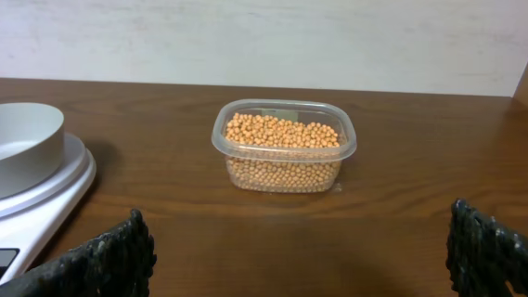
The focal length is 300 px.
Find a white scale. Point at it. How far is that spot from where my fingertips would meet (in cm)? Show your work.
Where the fingertips would meet: pixel (291, 242), depth ≈ 9.5 cm
White scale: pixel (33, 211), depth ≈ 27.3 cm
Ahead = object depth − fingertip depth = 27.3 − 9.5 = 17.8 cm
Right of the fingertips ≈ -23.7 cm
Down from the fingertips ≈ 3.8 cm
Straight-line distance = √(ahead² + right² + down²) = √(17.8² + (-23.7)² + 3.8²) = 29.9 cm
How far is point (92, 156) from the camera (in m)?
0.355
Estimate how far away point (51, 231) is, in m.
0.267
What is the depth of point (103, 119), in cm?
46.8
